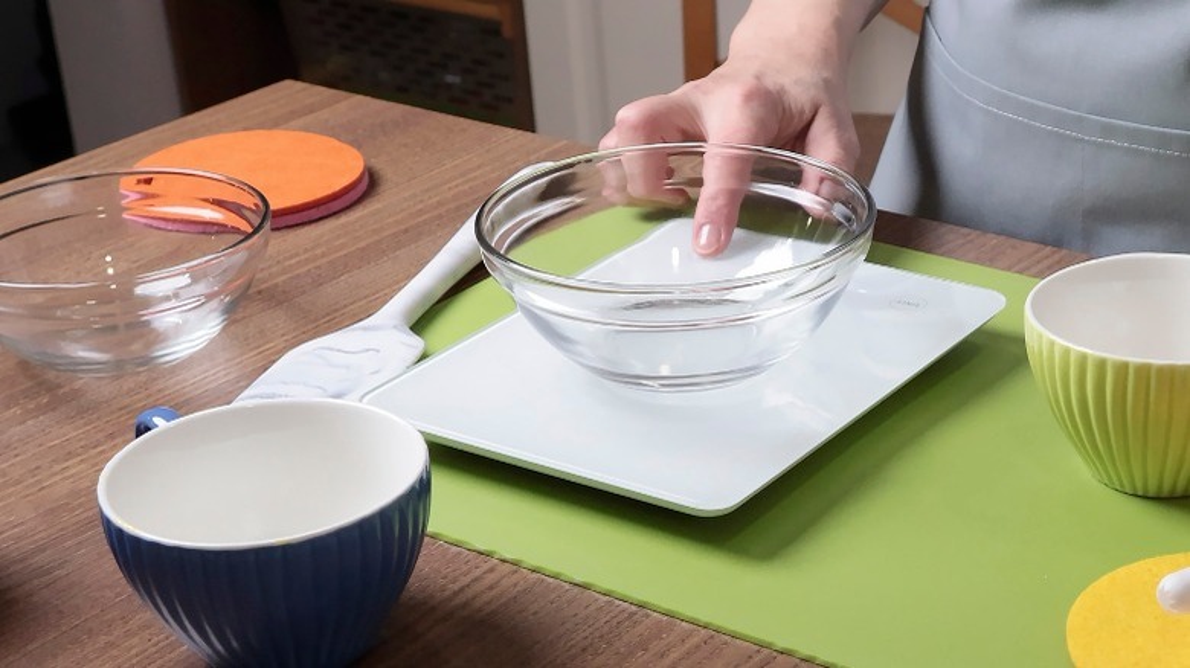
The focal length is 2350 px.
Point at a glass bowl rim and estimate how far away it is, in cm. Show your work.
Location: (673, 289)
Endpoints: (475, 231), (874, 212)
Size in pixels = sqrt((874 - 475)^2 + (231 - 212)^2) = 399 px
True size ≈ 15.6 cm
Distance from the camera = focal length * true size / size in pixels = 2350 * 15.6 / 399 = 91.9 cm
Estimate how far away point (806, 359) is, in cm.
94.3
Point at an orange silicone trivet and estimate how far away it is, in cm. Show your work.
Location: (273, 163)
Endpoints: (139, 160), (362, 176)
Size in pixels = sqrt((362 - 139)^2 + (176 - 160)^2) = 224 px
True size ≈ 11.3 cm
Distance from the camera = focal length * true size / size in pixels = 2350 * 11.3 / 224 = 118.5 cm
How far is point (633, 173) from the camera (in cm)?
106.8
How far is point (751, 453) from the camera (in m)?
0.876
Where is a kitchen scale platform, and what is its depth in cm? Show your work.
Location: (684, 427)
Endpoints: (363, 400), (1000, 308)
Size in pixels = sqrt((1000 - 363)^2 + (400 - 308)^2) = 644 px
True size ≈ 25.0 cm
Distance from the camera = focal length * true size / size in pixels = 2350 * 25.0 / 644 = 91.2 cm
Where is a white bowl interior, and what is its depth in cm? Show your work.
Location: (260, 473)
Endpoints: (101, 494), (424, 449)
Size in pixels = sqrt((424 - 101)^2 + (494 - 449)^2) = 326 px
True size ≈ 11.3 cm
Distance from the camera = focal length * true size / size in pixels = 2350 * 11.3 / 326 = 81.5 cm
